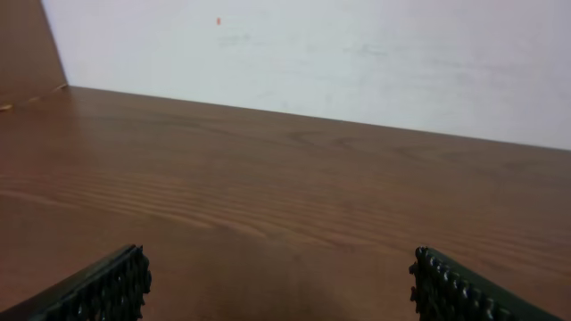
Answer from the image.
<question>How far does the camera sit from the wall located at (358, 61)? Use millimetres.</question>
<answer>about 531 millimetres</answer>
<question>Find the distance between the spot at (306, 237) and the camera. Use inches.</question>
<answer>about 12.7 inches</answer>
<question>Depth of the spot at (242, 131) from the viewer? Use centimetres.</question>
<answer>about 51.2 centimetres</answer>
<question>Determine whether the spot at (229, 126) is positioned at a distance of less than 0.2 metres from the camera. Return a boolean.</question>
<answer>false</answer>
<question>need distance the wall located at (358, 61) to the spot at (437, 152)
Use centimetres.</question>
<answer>about 21.9 centimetres</answer>
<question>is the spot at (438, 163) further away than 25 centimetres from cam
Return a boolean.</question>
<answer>true</answer>
